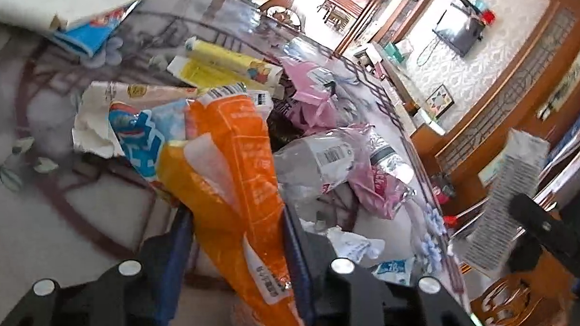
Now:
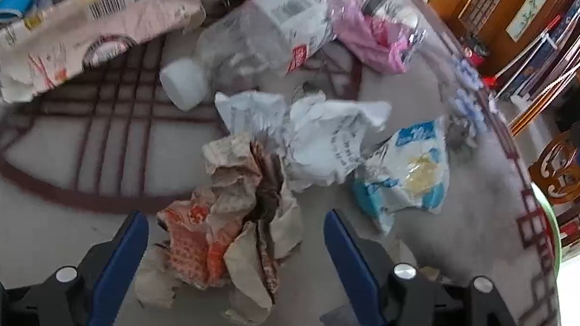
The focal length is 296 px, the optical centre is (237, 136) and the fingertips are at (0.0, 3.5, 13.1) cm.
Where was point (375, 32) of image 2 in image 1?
[376, 180]
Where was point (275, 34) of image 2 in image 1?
[314, 173]
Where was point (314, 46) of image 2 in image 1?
[334, 186]
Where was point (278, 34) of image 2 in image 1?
[317, 174]
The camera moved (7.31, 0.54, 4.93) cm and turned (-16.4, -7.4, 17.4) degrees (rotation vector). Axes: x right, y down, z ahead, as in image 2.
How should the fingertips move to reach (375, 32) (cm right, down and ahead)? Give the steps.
In image 1: (376, 180)
Lens distortion: large, but it mostly cancels out here
Corrected for the turn = (376, 180) rotated by (16.4, 7.4, -17.4) degrees = (423, 42)
Shift in x = 423 - 375 = 48 px
Pixels from centre = 423 - 237 = 186 px
Depth = (focal length * move right - pixels from centre * move ahead) / shift = (296 * 7.31 - 186 * 4.93) / 48 = (2163.76 - 916.98) / 48 = 1246.78 / 48 = 26.0 cm
Right of the camera ≈ 13.8 cm
Down from the camera ≈ -10.5 cm
Offset = (right, down, depth) - fingertips = (13.8, -10.5, 26.0) - (0.0, 3.5, 13.1) = (13.8, -14.0, 12.9) cm
Would the fingertips close on that exact spot? no
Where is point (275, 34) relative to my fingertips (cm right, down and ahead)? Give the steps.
In image 1: (314, 173)
Lens distortion: small
Corrected for the turn = (314, 173) rotated by (16.4, 7.4, -17.4) degrees = (353, 56)
Shift in x = 353 - 275 = 78 px
Pixels from centre = 353 - 237 = 116 px
Depth = (focal length * move right - pixels from centre * move ahead) / shift = (296 * 7.31 - 116 * 4.93) / 78 = (2163.76 - 571.88) / 78 = 1591.88 / 78 = 20.4 cm
Right of the camera ≈ 2.7 cm
Down from the camera ≈ -7.4 cm
Offset = (right, down, depth) - fingertips = (2.7, -7.4, 20.4) - (0.0, 3.5, 13.1) = (2.7, -10.9, 7.3) cm
Would the fingertips close on that exact spot? no
